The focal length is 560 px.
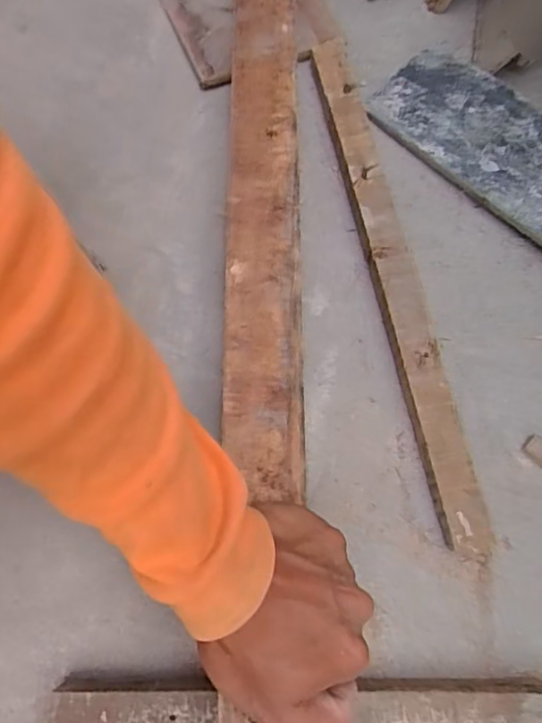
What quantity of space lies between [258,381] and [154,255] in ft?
0.553

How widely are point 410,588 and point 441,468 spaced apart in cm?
8.5

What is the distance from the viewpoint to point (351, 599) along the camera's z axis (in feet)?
0.982

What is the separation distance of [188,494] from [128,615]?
0.181m

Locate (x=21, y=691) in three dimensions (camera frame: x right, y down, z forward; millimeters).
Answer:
(-159, 210, 359)

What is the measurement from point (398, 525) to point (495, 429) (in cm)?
10.6

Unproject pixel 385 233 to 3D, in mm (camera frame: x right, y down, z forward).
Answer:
(91, -101, 444)

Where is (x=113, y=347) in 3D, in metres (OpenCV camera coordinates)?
(-0.056, -0.005, 0.201)

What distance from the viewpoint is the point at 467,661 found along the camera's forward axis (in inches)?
14.90

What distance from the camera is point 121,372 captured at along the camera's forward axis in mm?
207

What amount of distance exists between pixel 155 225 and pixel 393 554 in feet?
1.052

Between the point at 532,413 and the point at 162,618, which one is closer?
the point at 162,618

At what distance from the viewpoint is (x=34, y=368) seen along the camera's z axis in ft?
0.595

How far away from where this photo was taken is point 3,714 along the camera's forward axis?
35.4cm

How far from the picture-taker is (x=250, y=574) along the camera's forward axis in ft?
0.917

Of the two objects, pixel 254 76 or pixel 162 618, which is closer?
pixel 162 618

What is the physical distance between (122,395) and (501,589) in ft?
1.044

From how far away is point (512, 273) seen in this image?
0.466 meters

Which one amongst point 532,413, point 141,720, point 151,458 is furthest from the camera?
point 532,413

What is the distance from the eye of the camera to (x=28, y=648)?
367 millimetres

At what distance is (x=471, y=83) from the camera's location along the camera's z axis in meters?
0.496

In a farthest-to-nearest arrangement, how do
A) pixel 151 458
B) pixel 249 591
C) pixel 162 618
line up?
pixel 162 618, pixel 249 591, pixel 151 458
